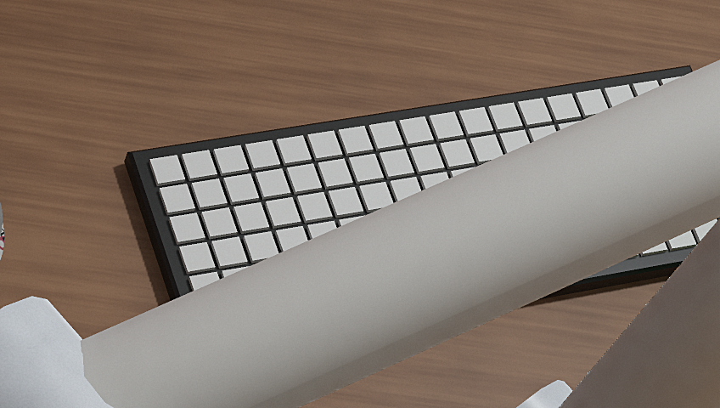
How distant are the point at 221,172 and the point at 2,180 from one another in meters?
0.122

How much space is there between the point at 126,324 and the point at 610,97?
66.6 cm

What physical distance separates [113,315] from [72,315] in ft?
0.074

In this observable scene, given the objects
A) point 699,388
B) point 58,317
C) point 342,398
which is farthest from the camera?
point 342,398

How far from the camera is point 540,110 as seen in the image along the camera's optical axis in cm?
172.5

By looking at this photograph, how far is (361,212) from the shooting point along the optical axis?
1660mm

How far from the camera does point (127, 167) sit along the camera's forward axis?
1.649m

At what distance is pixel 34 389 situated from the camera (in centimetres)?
109.5

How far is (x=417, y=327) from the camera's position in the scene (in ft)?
3.732

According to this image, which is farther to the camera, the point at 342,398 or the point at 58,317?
the point at 342,398

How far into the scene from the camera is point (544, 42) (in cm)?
177.4

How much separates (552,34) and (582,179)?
63.5cm

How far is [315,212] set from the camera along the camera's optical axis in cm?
165.0

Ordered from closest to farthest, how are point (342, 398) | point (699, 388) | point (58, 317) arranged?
point (58, 317)
point (699, 388)
point (342, 398)

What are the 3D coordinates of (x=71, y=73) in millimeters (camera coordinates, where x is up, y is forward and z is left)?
(74, 1678, 164)

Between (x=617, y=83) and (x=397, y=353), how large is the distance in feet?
2.097

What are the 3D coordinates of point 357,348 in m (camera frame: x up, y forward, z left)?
(-0.055, 1.131, 0.001)

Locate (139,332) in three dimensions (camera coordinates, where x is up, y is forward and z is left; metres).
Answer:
(-0.049, 1.121, 0.084)

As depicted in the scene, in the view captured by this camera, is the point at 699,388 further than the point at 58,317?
Yes

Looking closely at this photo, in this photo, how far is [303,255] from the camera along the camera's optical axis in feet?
3.734

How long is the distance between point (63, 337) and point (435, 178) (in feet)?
1.934

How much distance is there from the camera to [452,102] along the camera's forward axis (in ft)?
5.636

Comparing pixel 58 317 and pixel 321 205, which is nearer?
pixel 58 317
